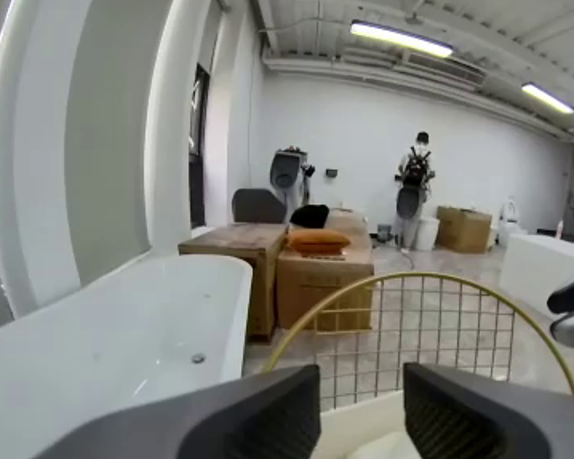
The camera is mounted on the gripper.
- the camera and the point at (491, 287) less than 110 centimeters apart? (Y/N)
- N.
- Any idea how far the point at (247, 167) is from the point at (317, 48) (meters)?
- About 2.057 meters.
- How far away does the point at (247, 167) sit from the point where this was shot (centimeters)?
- About 296.4 centimeters.
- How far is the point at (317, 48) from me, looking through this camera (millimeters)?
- About 3111 millimeters.
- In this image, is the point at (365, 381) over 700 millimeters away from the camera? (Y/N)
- Y.
